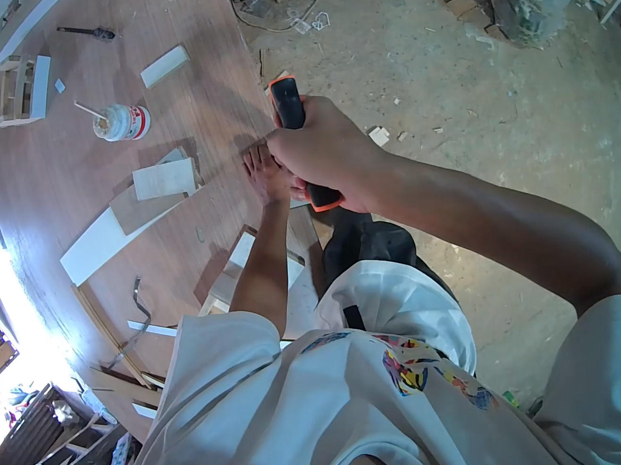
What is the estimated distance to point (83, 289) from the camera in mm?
717

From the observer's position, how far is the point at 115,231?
61.8cm

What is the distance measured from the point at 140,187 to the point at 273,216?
0.32 metres

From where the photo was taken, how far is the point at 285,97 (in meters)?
0.22

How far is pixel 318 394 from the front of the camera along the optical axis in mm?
222

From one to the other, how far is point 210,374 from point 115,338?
813 mm

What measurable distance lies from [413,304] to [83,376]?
135.6 centimetres

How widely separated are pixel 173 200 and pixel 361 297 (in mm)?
442

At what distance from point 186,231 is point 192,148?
0.20 m

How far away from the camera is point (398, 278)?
1.605 ft

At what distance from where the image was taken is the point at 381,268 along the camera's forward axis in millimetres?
488

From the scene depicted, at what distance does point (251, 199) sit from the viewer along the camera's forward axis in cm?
61.7

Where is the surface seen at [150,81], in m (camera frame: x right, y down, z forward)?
(-0.360, -0.342, 0.517)

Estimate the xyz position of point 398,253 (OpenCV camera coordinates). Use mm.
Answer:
(167, 40, 534)

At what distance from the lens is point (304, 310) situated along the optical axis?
2.256 feet

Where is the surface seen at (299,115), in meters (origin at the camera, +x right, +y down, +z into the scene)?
(-0.008, -0.095, 0.224)

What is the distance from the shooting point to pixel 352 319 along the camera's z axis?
16.86 inches

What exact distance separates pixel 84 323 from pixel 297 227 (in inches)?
33.67
